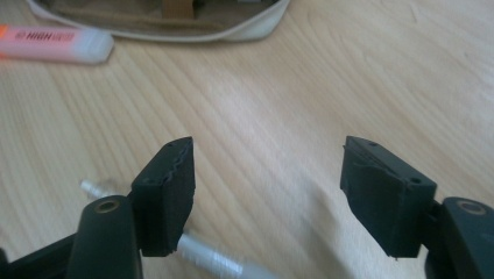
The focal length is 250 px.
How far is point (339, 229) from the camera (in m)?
0.12
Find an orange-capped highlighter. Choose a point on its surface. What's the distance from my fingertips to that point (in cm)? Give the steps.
Where the fingertips would meet: at (266, 158), depth ≈ 11.2 cm
Orange-capped highlighter: at (58, 43), depth ≈ 17.1 cm
Ahead = object depth − fingertip depth = 17.1 − 11.2 = 5.9 cm
Right of the fingertips ≈ -13.7 cm
Down from the fingertips ≈ -7.4 cm
Straight-line distance = √(ahead² + right² + down²) = √(5.9² + (-13.7)² + (-7.4)²) = 16.7 cm
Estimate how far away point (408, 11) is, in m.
0.18
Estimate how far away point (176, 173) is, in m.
0.07
